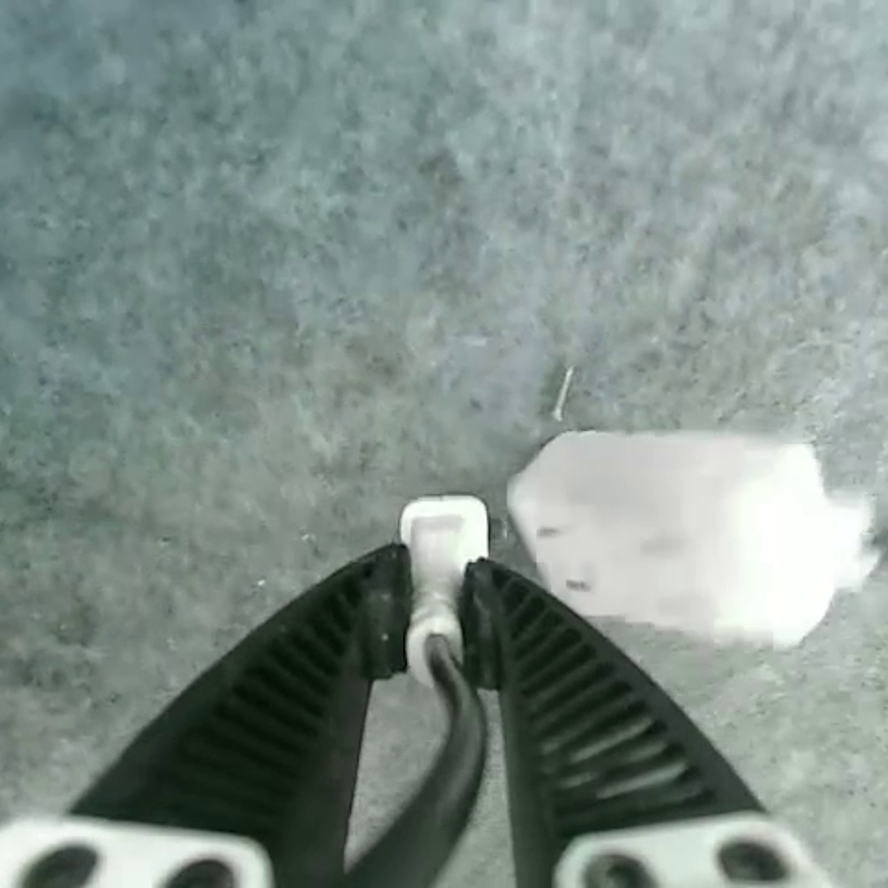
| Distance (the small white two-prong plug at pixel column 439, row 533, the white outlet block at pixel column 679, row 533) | 0.050 metres. |
